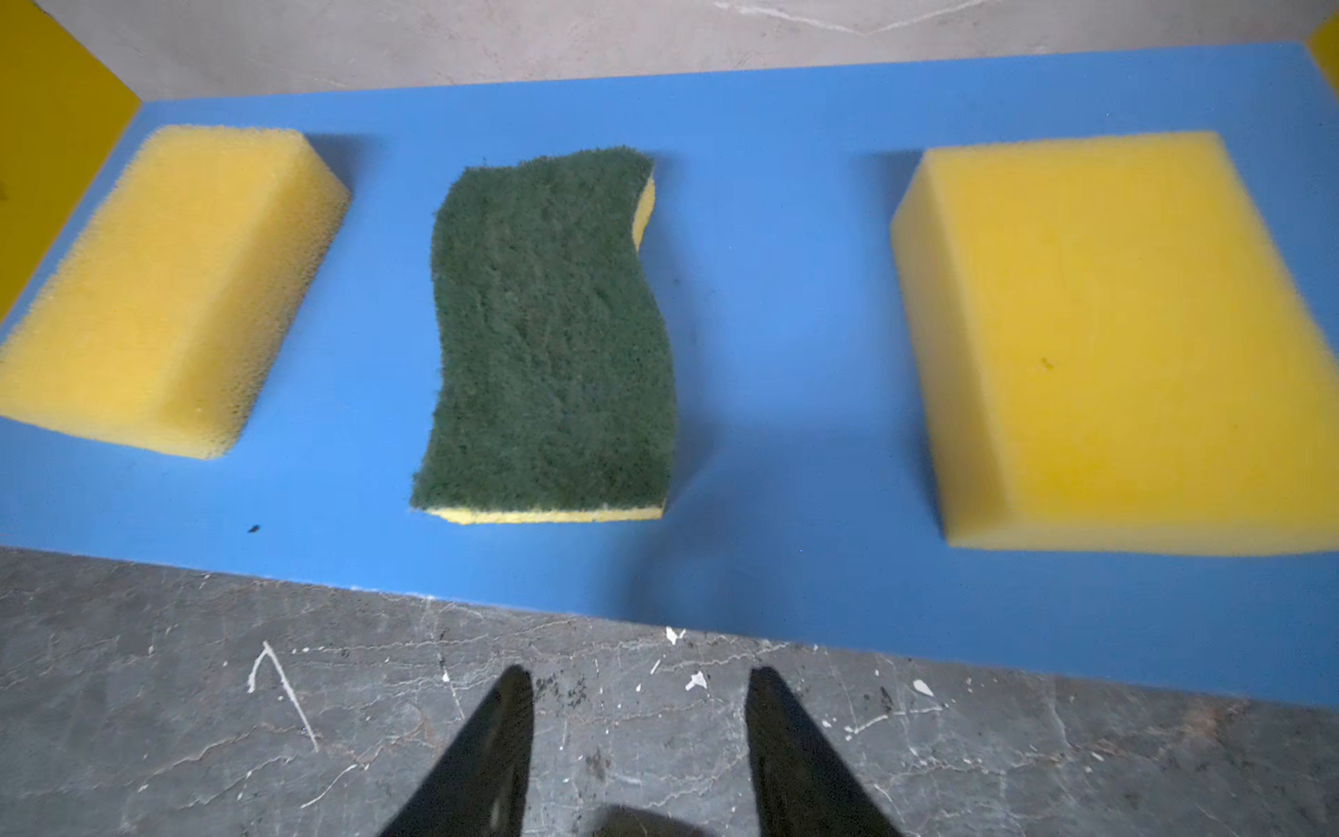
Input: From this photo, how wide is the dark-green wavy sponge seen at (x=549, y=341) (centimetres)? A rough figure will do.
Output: 7 centimetres
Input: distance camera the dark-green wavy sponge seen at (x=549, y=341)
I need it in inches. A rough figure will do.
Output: 5 inches
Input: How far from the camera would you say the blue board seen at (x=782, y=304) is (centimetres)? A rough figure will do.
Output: 15 centimetres
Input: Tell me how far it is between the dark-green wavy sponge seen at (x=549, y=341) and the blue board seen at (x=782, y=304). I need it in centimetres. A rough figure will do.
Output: 8 centimetres
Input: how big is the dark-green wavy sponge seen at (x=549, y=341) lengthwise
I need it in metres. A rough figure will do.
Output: 0.11 metres
